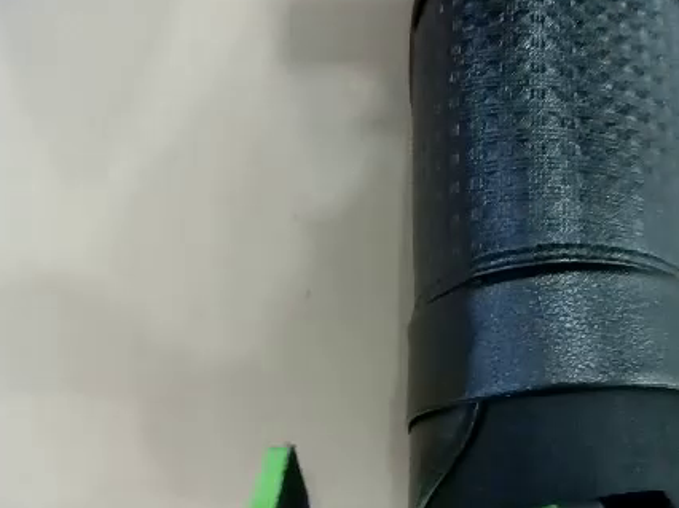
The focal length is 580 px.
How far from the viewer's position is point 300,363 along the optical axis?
0.634 ft

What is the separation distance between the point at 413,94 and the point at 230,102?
0.06m

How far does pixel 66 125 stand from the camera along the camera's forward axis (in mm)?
173

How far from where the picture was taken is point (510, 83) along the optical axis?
0.11 m

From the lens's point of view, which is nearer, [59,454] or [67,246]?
[67,246]

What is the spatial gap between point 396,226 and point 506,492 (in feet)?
0.32

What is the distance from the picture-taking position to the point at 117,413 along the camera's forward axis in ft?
0.67

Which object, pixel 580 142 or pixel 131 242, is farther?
pixel 131 242

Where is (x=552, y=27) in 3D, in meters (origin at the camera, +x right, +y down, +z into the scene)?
(0.042, -0.047, 0.107)

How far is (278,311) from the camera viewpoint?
0.616 feet

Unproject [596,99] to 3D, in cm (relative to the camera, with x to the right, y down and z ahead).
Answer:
(5.0, -3.2, 10.5)

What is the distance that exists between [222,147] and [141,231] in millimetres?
39

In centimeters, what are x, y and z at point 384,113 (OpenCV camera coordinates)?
(1.3, -4.1, 16.8)

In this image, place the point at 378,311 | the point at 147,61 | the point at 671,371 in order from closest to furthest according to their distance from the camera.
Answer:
1. the point at 671,371
2. the point at 147,61
3. the point at 378,311

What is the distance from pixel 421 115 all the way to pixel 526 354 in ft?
0.19

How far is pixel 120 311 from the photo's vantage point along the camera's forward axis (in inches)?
7.53

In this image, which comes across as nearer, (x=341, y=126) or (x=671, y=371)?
(x=671, y=371)

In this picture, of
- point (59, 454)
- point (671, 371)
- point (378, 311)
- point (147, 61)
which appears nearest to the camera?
point (671, 371)

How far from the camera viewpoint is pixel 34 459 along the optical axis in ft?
0.70

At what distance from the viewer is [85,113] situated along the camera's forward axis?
17.1cm

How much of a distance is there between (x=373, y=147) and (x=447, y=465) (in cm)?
10.0

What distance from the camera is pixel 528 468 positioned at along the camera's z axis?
0.307 feet

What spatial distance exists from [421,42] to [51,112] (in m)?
0.12
